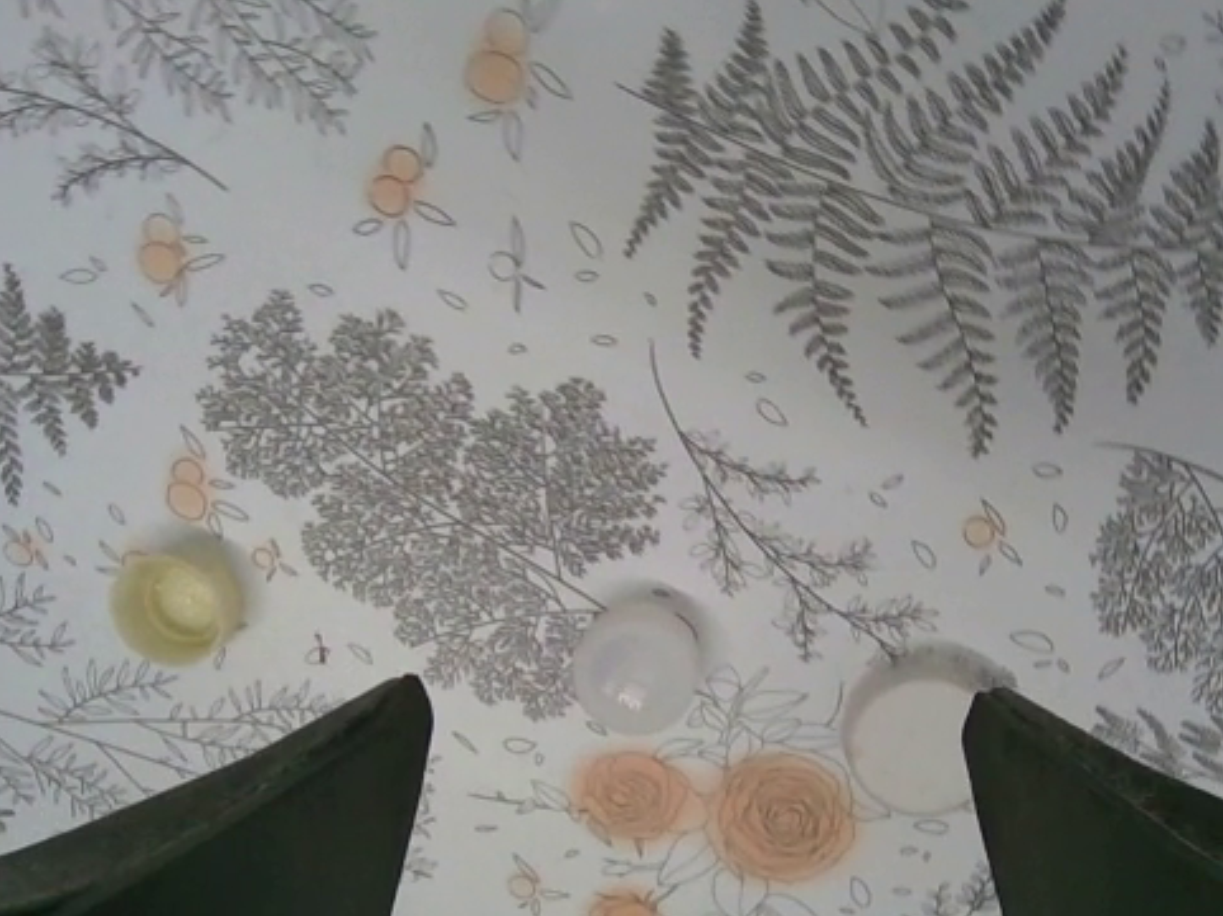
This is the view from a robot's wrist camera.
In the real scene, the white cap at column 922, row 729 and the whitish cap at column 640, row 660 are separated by seven centimetres, point to point.
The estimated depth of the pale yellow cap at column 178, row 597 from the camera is twenty-five centimetres.
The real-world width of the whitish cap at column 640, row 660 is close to three centimetres.
